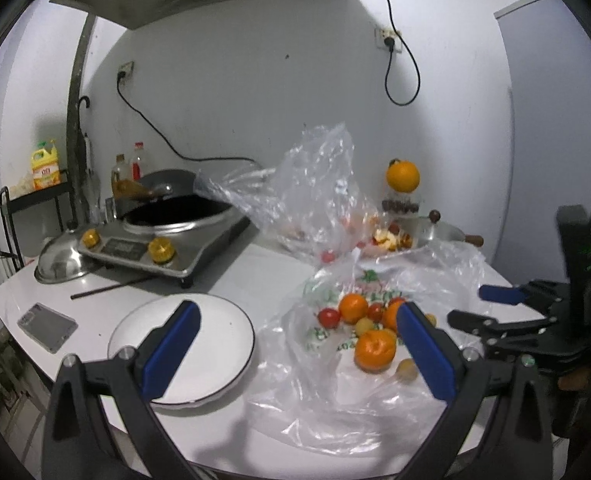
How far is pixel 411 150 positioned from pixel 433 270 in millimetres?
505

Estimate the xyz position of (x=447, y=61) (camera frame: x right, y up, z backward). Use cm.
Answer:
(53.7, 62.9, -51.8)

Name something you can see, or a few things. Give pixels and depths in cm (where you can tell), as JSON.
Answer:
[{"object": "wok", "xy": [175, 211], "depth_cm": 45.4}, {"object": "phone", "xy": [46, 327]}, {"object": "flattened clear plastic bag", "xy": [336, 397]}, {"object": "steel lid", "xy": [60, 263]}, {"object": "empty white plate", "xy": [214, 348], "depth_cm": 24.3}]

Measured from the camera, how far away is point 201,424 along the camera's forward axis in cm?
15.3

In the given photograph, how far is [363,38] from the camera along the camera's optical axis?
53.4 centimetres

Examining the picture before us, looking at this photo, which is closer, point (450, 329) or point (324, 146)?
point (450, 329)

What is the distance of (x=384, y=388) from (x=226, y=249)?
42.9cm

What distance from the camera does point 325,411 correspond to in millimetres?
175

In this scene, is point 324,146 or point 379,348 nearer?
point 379,348

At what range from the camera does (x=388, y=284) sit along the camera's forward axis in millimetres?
342

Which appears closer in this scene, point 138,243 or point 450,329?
point 450,329

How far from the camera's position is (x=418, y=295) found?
0.33 metres

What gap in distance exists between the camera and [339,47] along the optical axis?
557mm

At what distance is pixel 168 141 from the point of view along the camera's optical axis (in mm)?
698

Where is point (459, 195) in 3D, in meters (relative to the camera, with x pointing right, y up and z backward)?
(0.586, 0.157, -0.686)

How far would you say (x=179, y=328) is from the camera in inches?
3.44

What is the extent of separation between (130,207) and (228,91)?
47.2 centimetres

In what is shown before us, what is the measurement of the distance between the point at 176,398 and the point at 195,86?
0.84 metres
